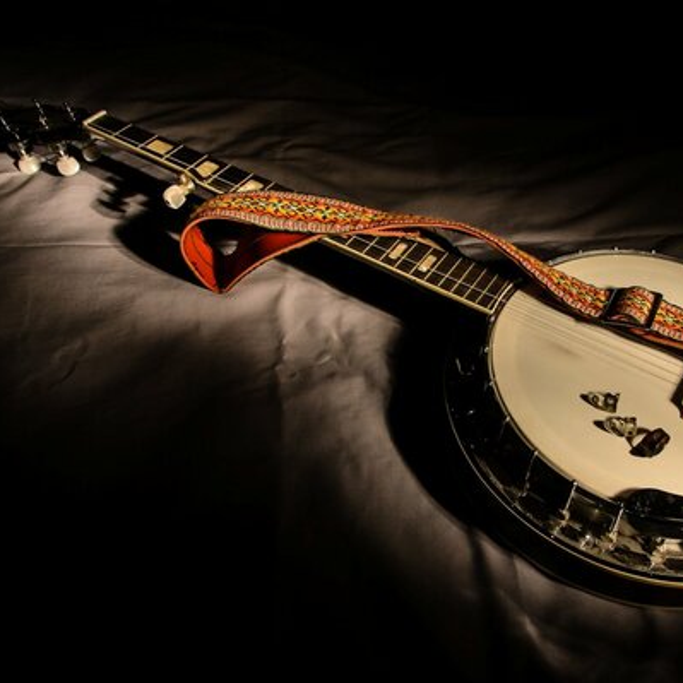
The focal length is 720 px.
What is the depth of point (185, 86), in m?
1.07
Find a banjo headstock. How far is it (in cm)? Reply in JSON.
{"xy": [41, 136], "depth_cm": 85.0}
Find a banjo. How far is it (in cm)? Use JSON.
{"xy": [557, 384], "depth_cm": 62.1}
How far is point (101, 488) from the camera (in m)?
0.67
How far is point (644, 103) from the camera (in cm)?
115.7
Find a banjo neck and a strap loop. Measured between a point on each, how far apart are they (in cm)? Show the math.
Banjo neck: pixel (356, 245), depth ≈ 72.2 cm
Strap loop: pixel (565, 288), depth ≈ 66.7 cm
Offset across the image ≈ 20.4 cm
Depth offset = 72.2 − 66.7 = 5.5 cm
Straight-line distance = √(offset across the image² + depth offset²) = √(20.4² + 5.5²) = 21.1 cm
